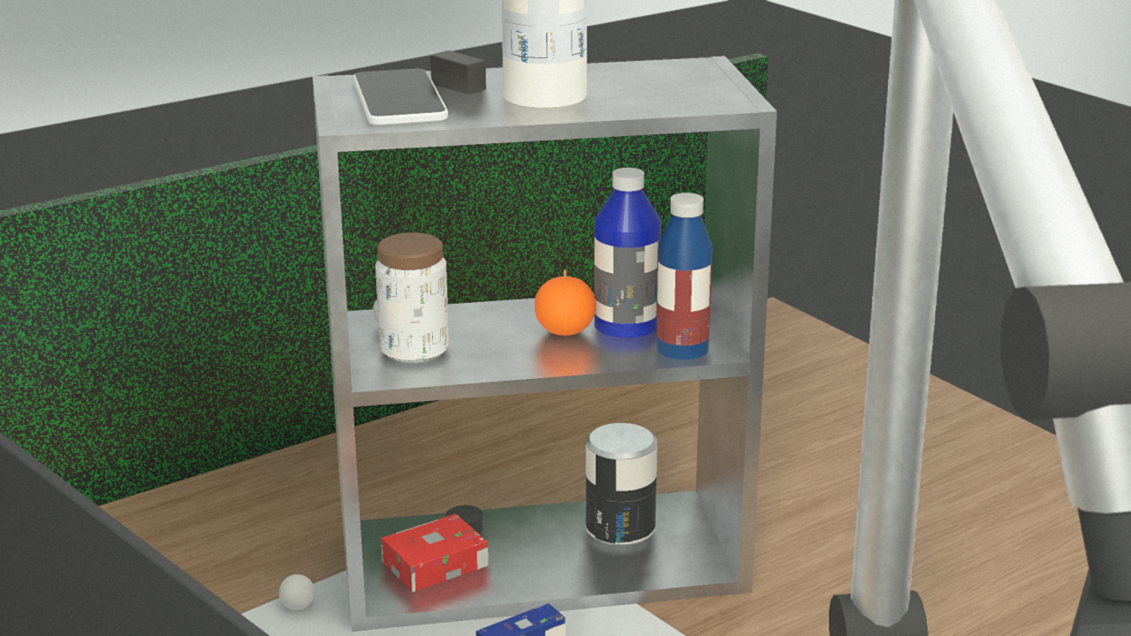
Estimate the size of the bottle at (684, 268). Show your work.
Actual size ≈ 16.0 cm
Edge pixels: (682, 359), (686, 193)
Size in the image = √((686 − 682)² + (359 − 193)²) = 166 px
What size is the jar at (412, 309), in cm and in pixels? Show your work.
Actual size ≈ 12.1 cm
Edge pixels: (409, 233), (415, 362)
Size in the image = √((415 − 409)² + (362 − 233)²) = 129 px
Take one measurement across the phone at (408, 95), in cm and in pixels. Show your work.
Actual size ≈ 7.0 cm
Edge pixels: (360, 99), (438, 94)
Size in the image = √((438 − 360)² + (99 − 94)²) = 78 px
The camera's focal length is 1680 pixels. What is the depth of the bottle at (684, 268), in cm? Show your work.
Distance = focal length × actual size ÷ size in the image = 1680 × 16.0 ÷ 166 = 161.9 cm
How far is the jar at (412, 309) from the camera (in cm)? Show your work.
Distance = focal length × actual size ÷ size in the image = 1680 × 12.1 ÷ 129 = 157.6 cm
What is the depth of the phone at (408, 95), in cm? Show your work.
Distance = focal length × actual size ÷ size in the image = 1680 × 7.0 ÷ 78 = 150.8 cm
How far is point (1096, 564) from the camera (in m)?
0.78
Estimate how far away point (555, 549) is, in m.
1.74
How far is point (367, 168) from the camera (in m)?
1.97
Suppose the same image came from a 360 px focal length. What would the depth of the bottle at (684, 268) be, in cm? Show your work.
Distance = focal length × actual size ÷ size in the image = 360 × 16.0 ÷ 166 = 34.7 cm
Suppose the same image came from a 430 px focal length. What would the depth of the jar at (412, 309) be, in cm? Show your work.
Distance = focal length × actual size ÷ size in the image = 430 × 12.1 ÷ 129 = 40.3 cm
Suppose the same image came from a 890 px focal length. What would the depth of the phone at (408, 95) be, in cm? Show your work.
Distance = focal length × actual size ÷ size in the image = 890 × 7.0 ÷ 78 = 79.9 cm
